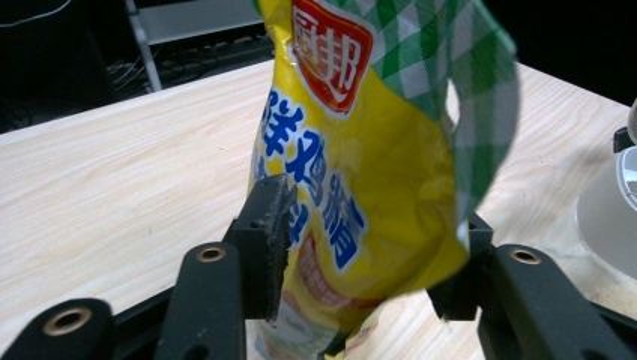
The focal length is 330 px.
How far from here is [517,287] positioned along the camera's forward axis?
0.062 meters

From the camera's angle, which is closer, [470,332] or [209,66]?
[470,332]

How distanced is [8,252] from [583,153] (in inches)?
21.08

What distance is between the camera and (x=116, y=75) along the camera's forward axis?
5.069ft

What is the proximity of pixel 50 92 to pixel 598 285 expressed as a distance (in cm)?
141.2

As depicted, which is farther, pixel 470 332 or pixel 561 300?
pixel 470 332

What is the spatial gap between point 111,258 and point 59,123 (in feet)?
0.668

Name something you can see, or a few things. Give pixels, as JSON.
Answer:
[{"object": "yellow pouch", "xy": [361, 167]}]

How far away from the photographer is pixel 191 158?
1.042 ft

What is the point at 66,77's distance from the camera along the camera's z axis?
1.063 meters

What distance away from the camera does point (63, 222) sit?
25.6cm

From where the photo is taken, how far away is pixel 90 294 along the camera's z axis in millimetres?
216

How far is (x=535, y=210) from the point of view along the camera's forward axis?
0.957 ft

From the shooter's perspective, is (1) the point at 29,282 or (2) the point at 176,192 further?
(2) the point at 176,192

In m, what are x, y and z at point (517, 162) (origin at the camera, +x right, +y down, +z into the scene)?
(0.207, -0.018, 0.338)

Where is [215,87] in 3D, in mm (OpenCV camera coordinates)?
(-132, -118, 415)

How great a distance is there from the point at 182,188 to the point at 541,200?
1.077 feet

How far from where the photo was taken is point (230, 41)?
2079 millimetres
